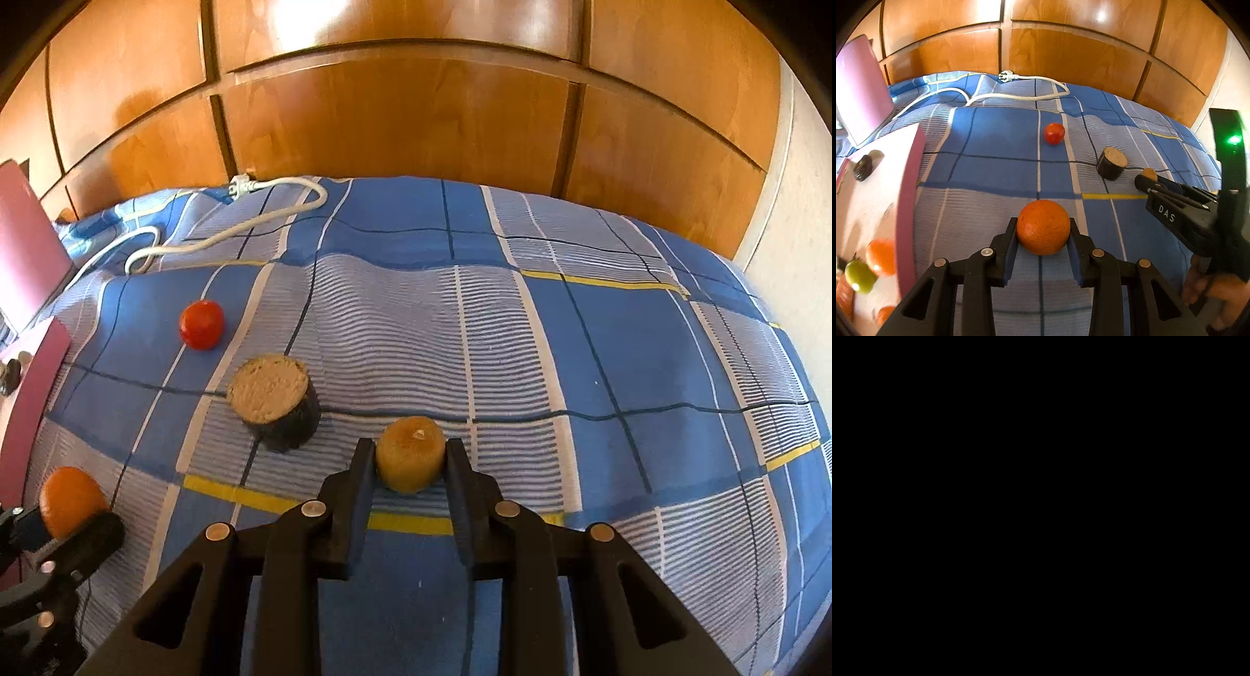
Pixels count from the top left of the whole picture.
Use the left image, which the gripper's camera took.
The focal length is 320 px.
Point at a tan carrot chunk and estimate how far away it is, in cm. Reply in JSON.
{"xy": [411, 461], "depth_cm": 10.3}
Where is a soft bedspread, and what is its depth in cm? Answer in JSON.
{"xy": [572, 339], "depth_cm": 16.2}
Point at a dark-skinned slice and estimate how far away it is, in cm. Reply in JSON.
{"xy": [273, 409], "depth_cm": 11.0}
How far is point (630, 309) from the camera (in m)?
0.18
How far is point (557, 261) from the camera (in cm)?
20.7
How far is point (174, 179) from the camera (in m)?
0.28
